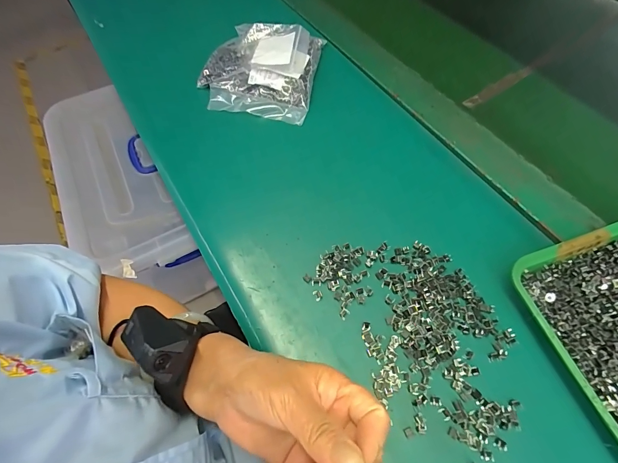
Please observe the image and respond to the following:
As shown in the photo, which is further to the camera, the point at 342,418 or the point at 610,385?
the point at 610,385

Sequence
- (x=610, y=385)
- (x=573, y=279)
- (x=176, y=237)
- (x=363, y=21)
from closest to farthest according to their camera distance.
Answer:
(x=610, y=385) < (x=573, y=279) < (x=176, y=237) < (x=363, y=21)

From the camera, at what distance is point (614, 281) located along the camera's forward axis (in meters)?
0.278

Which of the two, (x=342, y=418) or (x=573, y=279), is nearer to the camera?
(x=342, y=418)

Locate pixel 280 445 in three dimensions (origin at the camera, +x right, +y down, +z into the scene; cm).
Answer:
(-1.9, 14.6, 22.3)

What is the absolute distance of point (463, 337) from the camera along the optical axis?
28.3 centimetres

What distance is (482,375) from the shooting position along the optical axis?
0.267m

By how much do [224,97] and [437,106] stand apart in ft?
0.912

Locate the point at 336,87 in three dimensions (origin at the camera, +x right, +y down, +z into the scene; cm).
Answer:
(3.8, -19.5, 44.4)

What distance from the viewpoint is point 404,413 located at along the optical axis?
0.845ft

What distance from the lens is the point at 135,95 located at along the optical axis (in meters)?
0.870

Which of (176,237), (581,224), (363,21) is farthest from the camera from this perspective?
(363,21)

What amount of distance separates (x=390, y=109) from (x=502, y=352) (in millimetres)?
308

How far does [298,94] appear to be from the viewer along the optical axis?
424 mm

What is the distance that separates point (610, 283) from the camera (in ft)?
0.914

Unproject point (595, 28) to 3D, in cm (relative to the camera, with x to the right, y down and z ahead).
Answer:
(43.1, -30.6, 49.3)

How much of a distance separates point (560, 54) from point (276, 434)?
61.1cm

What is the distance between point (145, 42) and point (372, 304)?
0.821 meters

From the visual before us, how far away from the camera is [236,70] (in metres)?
0.424

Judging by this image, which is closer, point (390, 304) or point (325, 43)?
point (390, 304)

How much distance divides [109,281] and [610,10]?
2.593ft

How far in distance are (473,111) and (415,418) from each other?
14.50 inches

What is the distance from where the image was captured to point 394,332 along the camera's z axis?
0.285m
